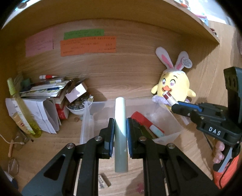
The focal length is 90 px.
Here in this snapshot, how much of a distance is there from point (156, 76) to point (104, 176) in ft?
1.440

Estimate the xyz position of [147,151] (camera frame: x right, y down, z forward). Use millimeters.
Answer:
(21, 42, 62)

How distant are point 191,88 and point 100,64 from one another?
0.407 m

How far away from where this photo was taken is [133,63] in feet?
1.168

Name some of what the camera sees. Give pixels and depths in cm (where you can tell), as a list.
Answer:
- red packet (141, 119): 29.8 cm
- pale green tube (120, 132): 10.7 cm
- white bowl (77, 109): 28.2 cm
- small label (103, 181)
- yellow-green bottle (23, 114)
- light blue tube (156, 130): 26.7 cm

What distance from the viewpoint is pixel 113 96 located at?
16.40 inches

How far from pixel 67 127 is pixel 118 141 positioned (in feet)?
0.836

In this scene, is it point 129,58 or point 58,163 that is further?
point 129,58

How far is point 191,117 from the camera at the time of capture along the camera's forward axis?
12.2 cm

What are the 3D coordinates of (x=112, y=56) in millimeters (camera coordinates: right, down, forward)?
(-33, -154, 319)

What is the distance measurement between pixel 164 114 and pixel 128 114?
0.432 ft

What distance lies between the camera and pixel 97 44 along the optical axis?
0.922 ft

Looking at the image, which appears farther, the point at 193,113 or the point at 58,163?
the point at 193,113

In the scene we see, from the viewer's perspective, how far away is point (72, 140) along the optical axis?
0.236 meters

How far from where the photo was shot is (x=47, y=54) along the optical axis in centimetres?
23.7

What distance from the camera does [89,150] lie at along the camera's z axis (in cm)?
6.3

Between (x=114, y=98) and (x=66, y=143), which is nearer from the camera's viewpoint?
(x=66, y=143)

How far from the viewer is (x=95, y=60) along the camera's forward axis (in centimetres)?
31.4
